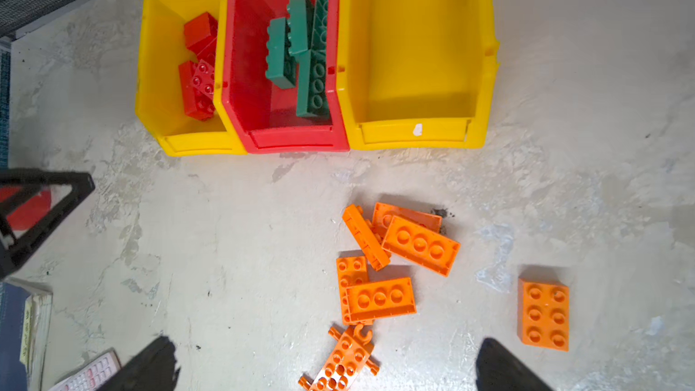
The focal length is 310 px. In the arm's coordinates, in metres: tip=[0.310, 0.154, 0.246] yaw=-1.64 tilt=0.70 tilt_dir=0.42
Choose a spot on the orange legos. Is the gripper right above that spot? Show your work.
Orange legos: at (543, 313)
Going straight down, the gripper lands at: (408, 273)
Gap right in the picture ≈ 0.108 m
Gap up in the picture ≈ -0.024 m
Picture right, in the arm's axes = (cos(yaw), sin(yaw)) = (cos(-1.64), sin(-1.64)) = (-0.069, -0.998)
Picture up, in the arm's axes = (-sin(yaw), cos(yaw)) = (0.998, -0.069)
Move = gap right · picture right + gap up · picture up = 0.108 · (-0.069, -0.998) + (-0.024) · (0.998, -0.069) = (-0.031, -0.106) m
New position = tip + move = (0.310, 0.154) + (-0.031, -0.106) = (0.279, 0.048) m
Distance to move = √((-0.031)² + (-0.106)²) = 0.110 m
Lined up (within 0.02 m)? 0.110 ≥ 0.02, so no
